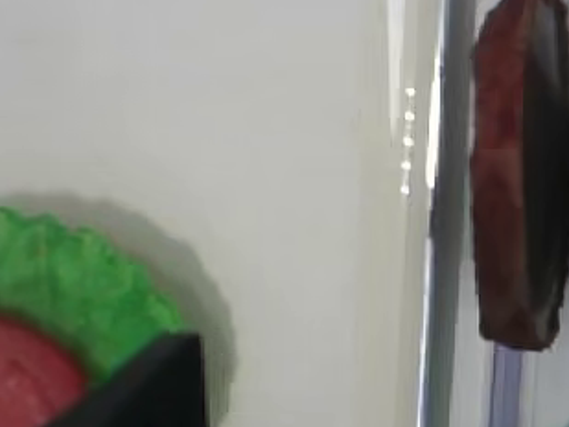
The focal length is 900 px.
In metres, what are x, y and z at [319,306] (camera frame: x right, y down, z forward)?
(0.011, 0.030, 0.294)

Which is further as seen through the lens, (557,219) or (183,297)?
(183,297)

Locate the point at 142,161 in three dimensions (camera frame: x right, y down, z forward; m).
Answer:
(-0.045, -0.017, 0.300)

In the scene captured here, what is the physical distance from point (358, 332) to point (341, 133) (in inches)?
2.56

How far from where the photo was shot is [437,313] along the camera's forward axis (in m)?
0.29

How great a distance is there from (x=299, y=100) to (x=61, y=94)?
0.252ft

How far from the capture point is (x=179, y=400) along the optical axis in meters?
0.11

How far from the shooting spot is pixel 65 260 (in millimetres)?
284

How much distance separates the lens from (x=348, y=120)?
284mm

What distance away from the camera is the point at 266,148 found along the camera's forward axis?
0.29 metres

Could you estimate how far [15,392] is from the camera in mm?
281

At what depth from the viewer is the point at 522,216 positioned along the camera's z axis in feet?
0.61

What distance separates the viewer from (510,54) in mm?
189

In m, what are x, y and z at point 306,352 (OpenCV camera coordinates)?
(0.007, 0.046, 0.297)

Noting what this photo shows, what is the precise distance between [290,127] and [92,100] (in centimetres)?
6.4

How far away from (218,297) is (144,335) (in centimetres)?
2.9

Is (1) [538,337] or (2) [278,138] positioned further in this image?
(2) [278,138]

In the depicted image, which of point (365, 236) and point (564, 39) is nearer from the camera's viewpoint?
point (564, 39)

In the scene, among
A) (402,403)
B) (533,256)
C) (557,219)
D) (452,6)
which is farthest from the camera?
(402,403)

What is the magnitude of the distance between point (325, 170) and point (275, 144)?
0.059 ft

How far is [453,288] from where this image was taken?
0.29 metres

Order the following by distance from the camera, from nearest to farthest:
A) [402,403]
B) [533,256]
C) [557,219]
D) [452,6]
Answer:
[533,256]
[557,219]
[452,6]
[402,403]
